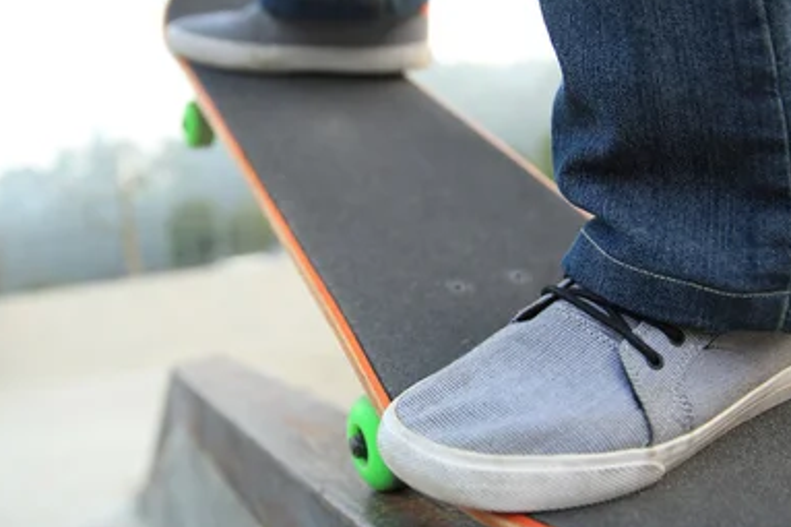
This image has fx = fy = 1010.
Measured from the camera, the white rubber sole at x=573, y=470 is 48.9 cm away.
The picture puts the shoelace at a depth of 53.0 cm.
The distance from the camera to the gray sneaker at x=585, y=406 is 50.2 cm.
